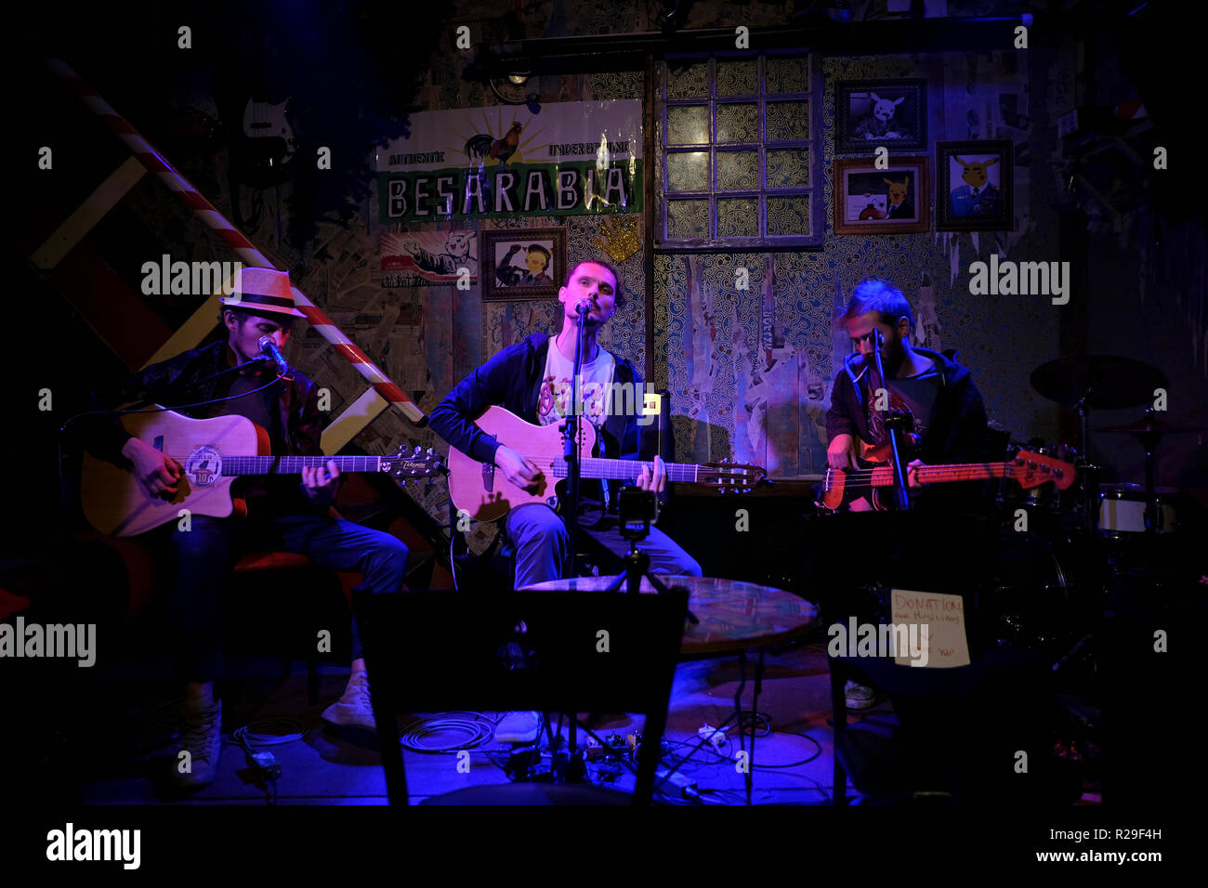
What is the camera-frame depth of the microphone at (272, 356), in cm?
357.0
